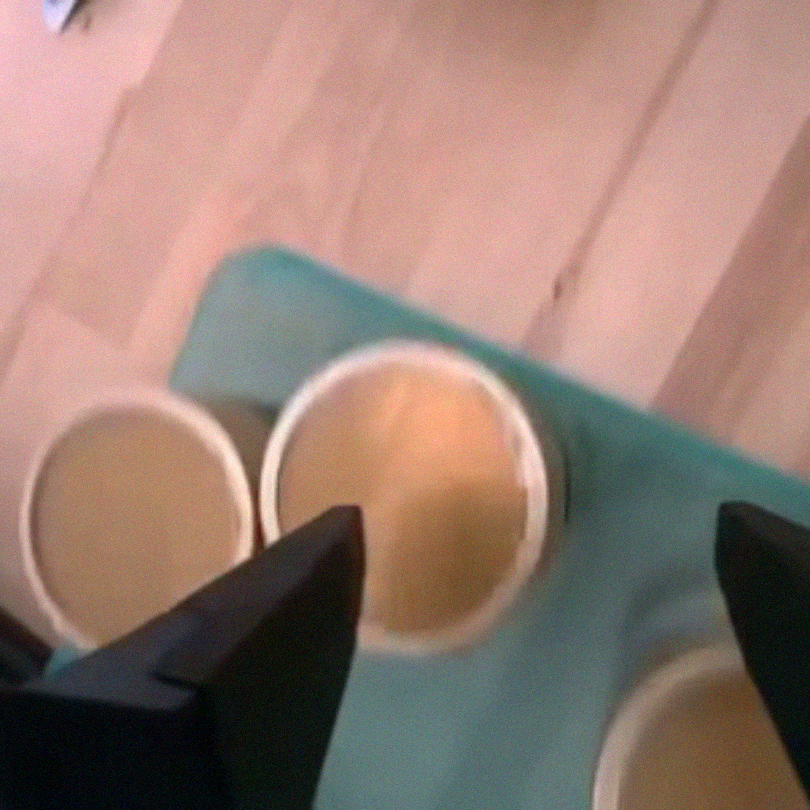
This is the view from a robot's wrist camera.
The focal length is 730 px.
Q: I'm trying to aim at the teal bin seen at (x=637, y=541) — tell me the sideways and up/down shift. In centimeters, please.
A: 4.6 cm right, 6.4 cm down.
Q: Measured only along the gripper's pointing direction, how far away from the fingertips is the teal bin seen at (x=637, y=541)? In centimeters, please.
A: ~11.1 cm.
